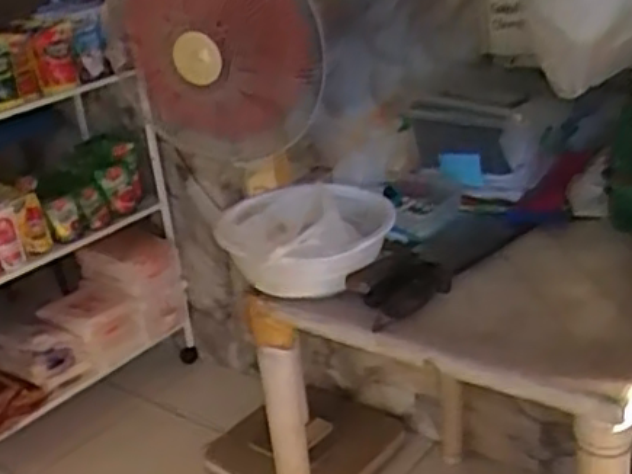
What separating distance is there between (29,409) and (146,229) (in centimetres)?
52.6

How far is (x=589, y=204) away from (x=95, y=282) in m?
1.342

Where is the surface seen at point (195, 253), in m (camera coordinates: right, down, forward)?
(-0.303, 0.042, 2.116)

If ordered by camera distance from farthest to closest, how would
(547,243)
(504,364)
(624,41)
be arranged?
(547,243) → (504,364) → (624,41)

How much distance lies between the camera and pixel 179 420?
82.18 inches

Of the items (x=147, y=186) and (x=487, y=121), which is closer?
(x=487, y=121)

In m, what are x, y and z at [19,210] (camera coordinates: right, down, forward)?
(-0.671, -0.061, 1.902)

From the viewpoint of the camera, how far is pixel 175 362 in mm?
2303

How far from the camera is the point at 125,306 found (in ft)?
7.200

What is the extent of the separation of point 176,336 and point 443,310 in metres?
1.247

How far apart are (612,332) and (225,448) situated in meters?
1.087

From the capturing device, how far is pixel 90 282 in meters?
2.210

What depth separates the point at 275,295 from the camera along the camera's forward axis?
46.74 inches

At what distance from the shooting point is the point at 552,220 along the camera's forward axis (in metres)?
1.372

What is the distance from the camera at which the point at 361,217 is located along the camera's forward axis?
128.8 centimetres

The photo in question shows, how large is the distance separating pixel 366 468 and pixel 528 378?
888 millimetres

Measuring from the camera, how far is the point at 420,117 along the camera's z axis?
1.444 metres

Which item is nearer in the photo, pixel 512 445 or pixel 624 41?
pixel 624 41

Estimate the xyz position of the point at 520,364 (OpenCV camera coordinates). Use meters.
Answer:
(0.259, 0.161, 1.071)

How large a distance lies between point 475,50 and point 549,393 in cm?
71.1

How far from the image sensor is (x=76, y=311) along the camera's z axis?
2203 millimetres

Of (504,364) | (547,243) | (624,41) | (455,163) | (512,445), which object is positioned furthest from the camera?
(512,445)

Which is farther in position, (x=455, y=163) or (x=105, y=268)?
(x=105, y=268)
